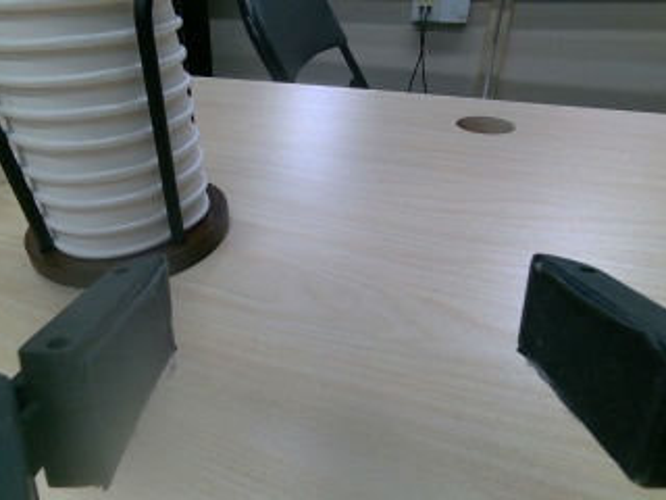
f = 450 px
The distance between the lens and the spot at pixel 107,432 is 7.0 cm.
Of the two, the spot at pixel 400,461 and the spot at pixel 92,86, the farther is the spot at pixel 92,86.
Comparing the spot at pixel 546,65 and the spot at pixel 583,113, the smaller distance from the camera belongs to the spot at pixel 583,113.
The z-distance from the camera to the spot at pixel 356,340 is 18.3 cm.
The spot at pixel 442,171 appears at a camera distance of 32.0 cm.
The spot at pixel 546,65 lies at a distance from the spot at pixel 92,86 of about 153.5 cm.
The vector from the spot at pixel 442,171 to the spot at pixel 583,113 has a length of 20.5 cm.
